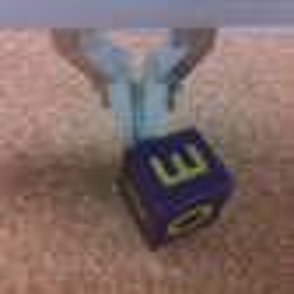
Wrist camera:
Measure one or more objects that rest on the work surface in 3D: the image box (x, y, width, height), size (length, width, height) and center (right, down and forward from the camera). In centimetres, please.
1. purple letter cube: [122, 130, 112, 118], [4.3, 4.3, 3.5], [1.2, 1.7, 16.9] cm

